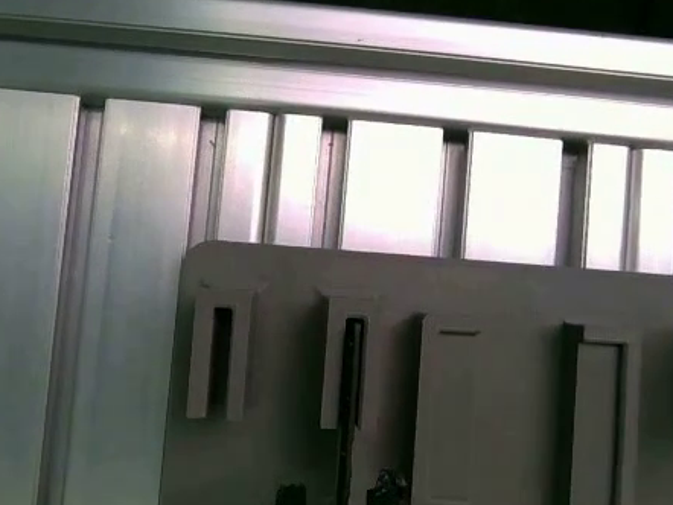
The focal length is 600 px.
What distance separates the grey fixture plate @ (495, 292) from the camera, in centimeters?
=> 19.0 centimeters.
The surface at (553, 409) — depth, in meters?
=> 0.191 meters.
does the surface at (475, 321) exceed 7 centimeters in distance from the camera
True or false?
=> True.
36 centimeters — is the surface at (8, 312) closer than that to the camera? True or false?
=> True.
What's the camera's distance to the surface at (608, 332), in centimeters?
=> 18.2 centimeters.
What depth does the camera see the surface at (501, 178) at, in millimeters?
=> 200 millimeters.
